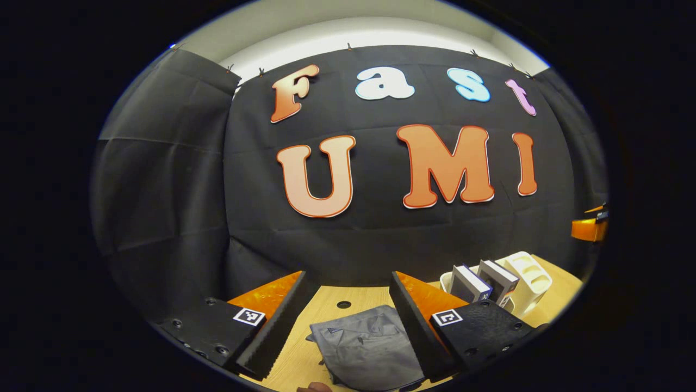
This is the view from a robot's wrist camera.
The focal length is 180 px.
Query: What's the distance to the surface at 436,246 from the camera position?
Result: 59.9 cm
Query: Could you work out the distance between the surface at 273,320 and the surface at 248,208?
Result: 73.6 cm
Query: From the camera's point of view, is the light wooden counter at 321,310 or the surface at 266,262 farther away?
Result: The surface at 266,262
